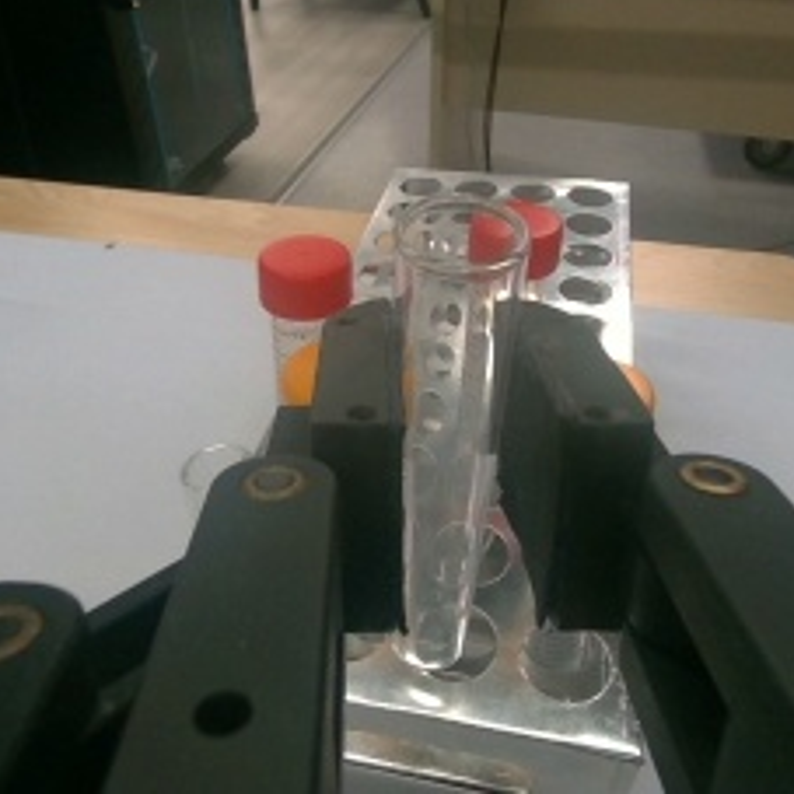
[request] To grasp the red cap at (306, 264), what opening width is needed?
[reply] 20 mm.
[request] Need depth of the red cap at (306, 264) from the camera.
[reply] 166 mm.
